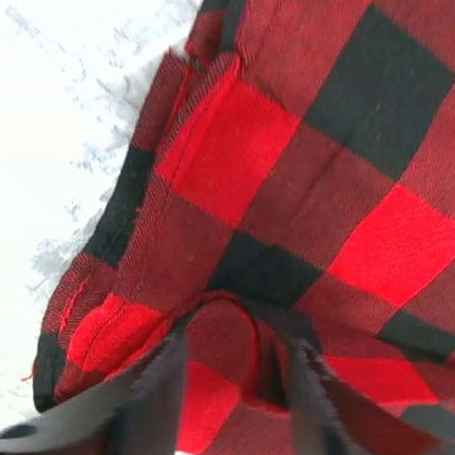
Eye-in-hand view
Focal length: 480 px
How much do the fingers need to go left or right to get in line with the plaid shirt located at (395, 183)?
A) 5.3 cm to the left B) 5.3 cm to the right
B
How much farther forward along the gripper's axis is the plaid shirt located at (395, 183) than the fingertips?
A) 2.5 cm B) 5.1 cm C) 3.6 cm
B
